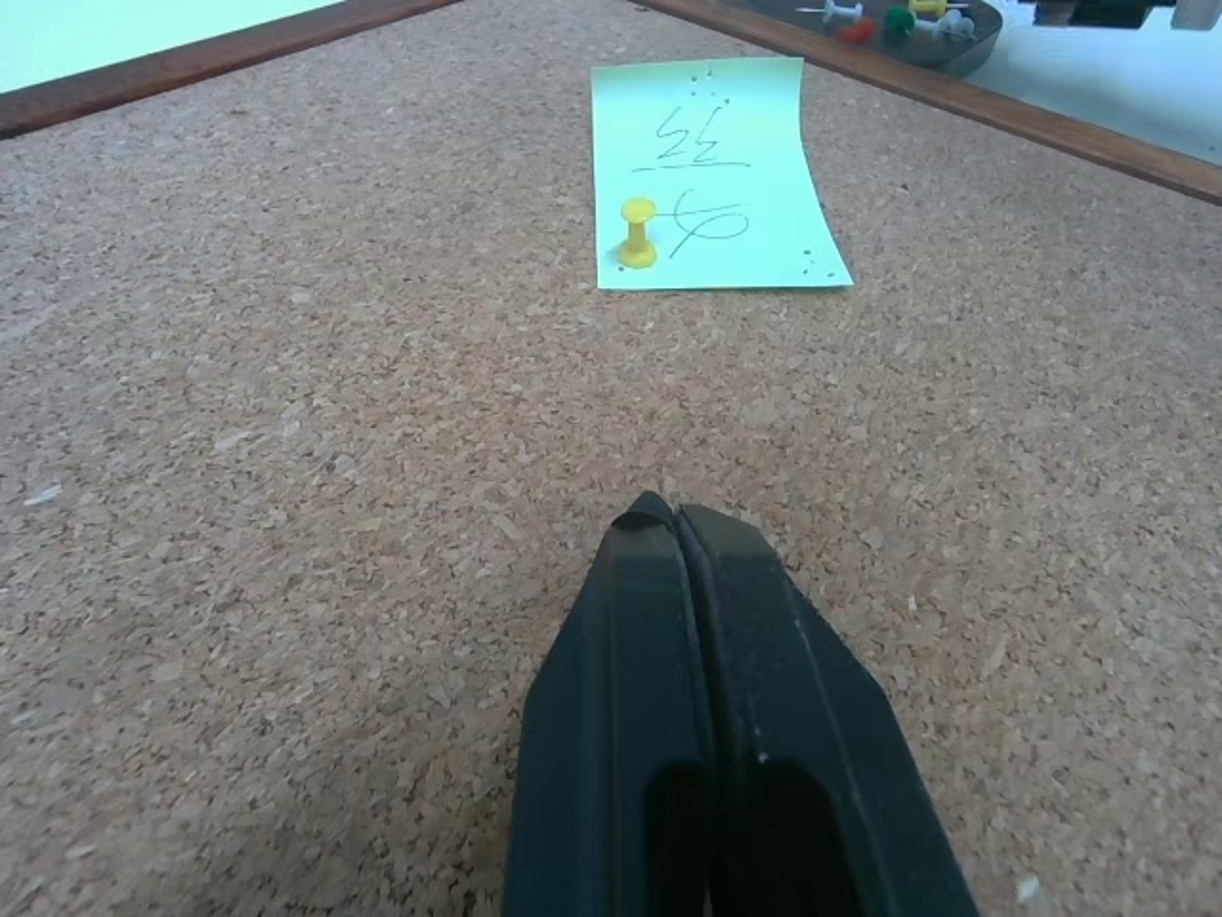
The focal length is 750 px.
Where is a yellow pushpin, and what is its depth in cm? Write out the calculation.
Location: (638, 253)
Edges: (637, 199), (637, 268)
Size in the image = 268 - 199 = 69 px
Real size ≈ 1.4 cm
Depth = focal length × real size / size in the image = 750 × 1.4 / 69 = 15.2 cm
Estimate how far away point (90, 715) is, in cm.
8.7
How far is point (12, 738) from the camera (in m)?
0.084
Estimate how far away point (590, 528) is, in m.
0.110
